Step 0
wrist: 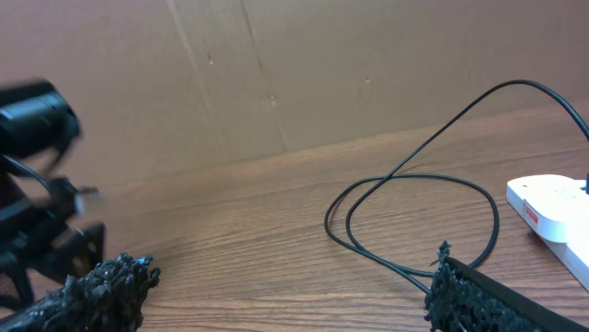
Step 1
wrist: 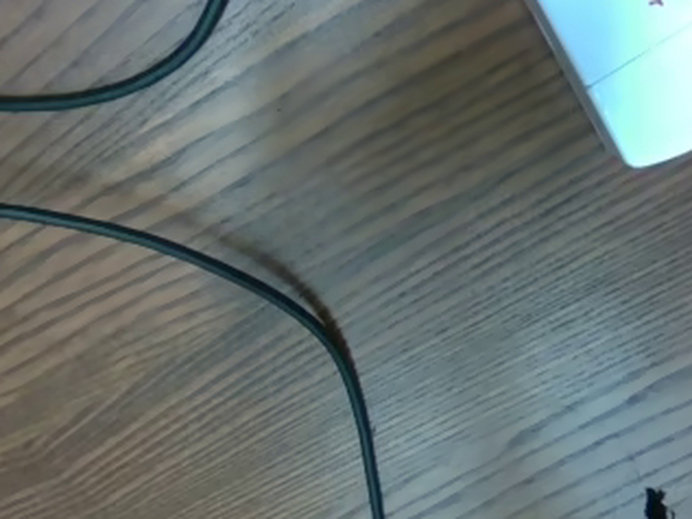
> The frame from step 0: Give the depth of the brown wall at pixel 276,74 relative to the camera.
~58.8 centimetres
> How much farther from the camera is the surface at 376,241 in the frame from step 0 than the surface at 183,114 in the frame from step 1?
12.3 centimetres
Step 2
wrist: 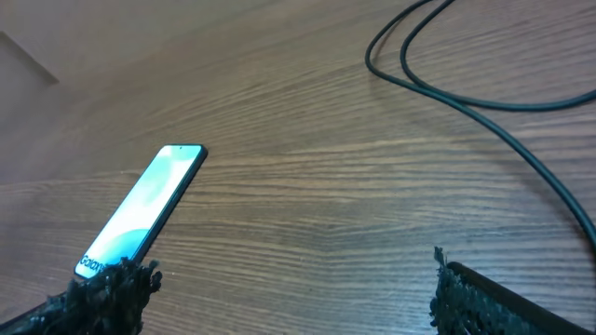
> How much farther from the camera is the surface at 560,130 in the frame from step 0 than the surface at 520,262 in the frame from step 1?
20.0 centimetres
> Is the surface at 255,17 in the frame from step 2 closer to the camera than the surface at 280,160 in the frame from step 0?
yep
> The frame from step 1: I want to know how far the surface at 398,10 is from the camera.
~21.4 centimetres
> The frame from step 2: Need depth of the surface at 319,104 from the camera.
~30.0 centimetres
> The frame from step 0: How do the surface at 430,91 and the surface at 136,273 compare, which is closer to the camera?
the surface at 136,273
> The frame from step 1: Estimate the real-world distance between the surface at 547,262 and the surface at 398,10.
~9.5 centimetres
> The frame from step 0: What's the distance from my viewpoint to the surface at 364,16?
~51.8 centimetres
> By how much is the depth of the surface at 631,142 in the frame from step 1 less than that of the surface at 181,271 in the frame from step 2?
4.3 centimetres
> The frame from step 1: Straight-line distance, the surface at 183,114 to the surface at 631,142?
~13.4 centimetres
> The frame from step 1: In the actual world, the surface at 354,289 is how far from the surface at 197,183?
~6.4 centimetres
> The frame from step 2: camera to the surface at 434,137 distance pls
~22.1 centimetres
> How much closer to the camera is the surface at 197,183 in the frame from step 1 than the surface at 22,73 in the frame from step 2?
61.5 centimetres
